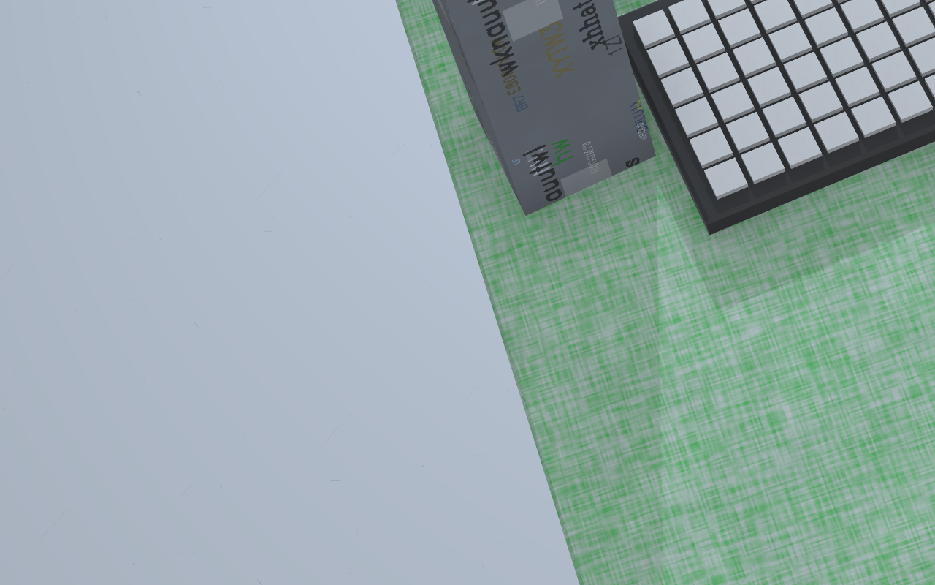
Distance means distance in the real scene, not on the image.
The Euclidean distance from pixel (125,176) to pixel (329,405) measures 0.3 m.
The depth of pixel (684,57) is 1.3 m.
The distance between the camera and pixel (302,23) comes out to 2.1 m.
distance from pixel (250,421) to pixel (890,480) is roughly 0.9 m
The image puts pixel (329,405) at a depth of 2.0 m.
